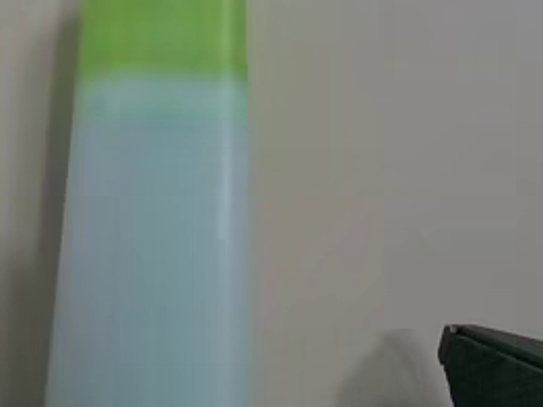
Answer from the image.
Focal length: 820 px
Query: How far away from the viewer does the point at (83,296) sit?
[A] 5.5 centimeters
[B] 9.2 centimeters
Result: [B] 9.2 centimeters
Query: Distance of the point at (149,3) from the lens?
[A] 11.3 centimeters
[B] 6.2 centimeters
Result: [A] 11.3 centimeters
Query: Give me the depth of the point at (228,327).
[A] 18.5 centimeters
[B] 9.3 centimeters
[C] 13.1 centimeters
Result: [B] 9.3 centimeters
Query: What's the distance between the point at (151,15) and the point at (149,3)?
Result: 0.2 centimeters
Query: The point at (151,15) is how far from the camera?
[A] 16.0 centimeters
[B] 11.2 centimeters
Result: [B] 11.2 centimeters
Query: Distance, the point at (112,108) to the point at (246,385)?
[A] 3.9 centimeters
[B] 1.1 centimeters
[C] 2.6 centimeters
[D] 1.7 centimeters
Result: [A] 3.9 centimeters
